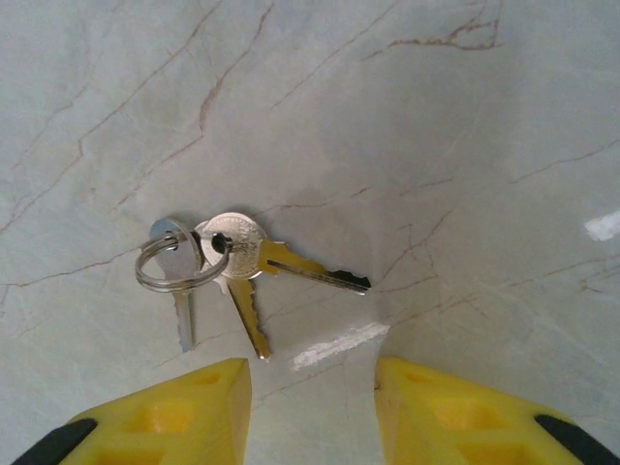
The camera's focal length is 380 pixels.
Operator: how far do I still have to push forward to be even with the key at [181, 262]
Report lengths in millimetres. Digits only.
Robot: 15
Operator: right shift needed to reach the key at [181, 262]?
Robot: no
Operator: For the gripper to line up with the key at [181, 262], what vertical move in the gripper's own frame is needed? Report lengths in millimetres.
Robot: 23 up
